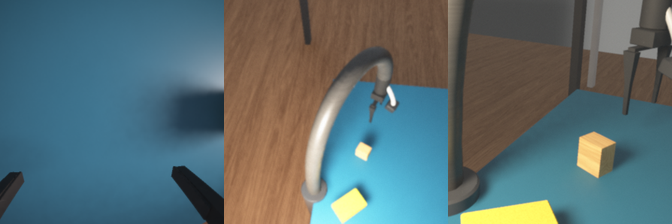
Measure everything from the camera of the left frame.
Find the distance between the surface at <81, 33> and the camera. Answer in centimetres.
11.9 centimetres
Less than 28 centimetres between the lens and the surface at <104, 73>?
Yes
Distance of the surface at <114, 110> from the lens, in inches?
5.2 inches
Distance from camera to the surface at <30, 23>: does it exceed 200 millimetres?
No
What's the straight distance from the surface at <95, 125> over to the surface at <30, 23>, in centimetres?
10.7 centimetres
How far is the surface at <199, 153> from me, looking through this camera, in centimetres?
14.8 centimetres
